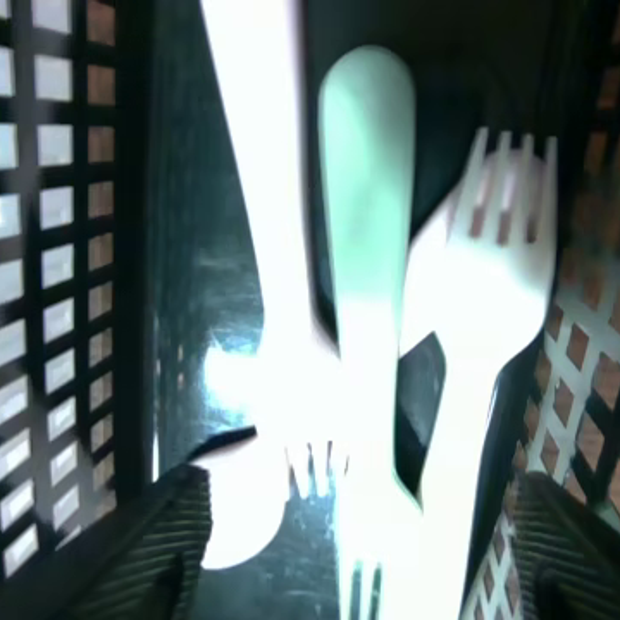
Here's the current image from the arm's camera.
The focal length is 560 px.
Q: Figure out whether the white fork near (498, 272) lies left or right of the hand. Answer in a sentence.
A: Relative to the end effector, the white fork near (498, 272) falls on the right.
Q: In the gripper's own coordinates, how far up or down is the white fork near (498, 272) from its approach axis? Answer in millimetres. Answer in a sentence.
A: The gripper's vertical error to the white fork near (498, 272), expressed in its own frame, is 25mm up.
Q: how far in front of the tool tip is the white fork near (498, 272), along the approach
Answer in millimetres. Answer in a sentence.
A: The white fork near (498, 272) lies ahead of the gripper tips, along the gripper axis, by 50mm.
